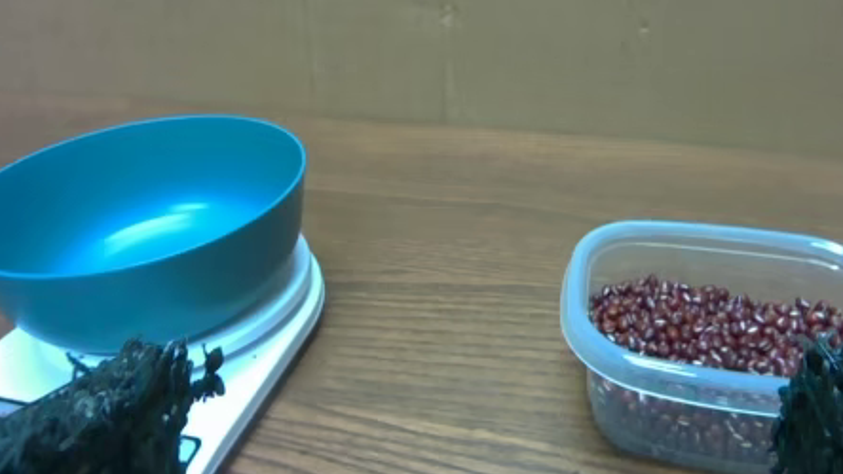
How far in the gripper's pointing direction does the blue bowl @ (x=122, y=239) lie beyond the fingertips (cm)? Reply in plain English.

Along the tool axis, the blue bowl @ (x=122, y=239) sits beyond the tool tip by 24.7cm.

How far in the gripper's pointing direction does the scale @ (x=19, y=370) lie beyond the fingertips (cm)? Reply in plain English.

Along the tool axis, the scale @ (x=19, y=370) sits beyond the tool tip by 16.0cm.

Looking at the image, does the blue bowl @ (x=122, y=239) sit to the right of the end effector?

no

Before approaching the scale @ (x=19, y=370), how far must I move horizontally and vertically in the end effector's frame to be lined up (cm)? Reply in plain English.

The sideways and vertical offset from the gripper's axis to the scale @ (x=19, y=370) is 24.0cm to the left and 15.6cm down.

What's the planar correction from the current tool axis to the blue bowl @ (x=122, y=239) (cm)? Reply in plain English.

In the gripper frame, pointing the fingers straight at the blue bowl @ (x=122, y=239) calls for a shift of 23.0cm to the left and 13.4cm down.

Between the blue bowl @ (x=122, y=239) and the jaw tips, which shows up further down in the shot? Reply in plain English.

In the shot, the jaw tips appear further down.

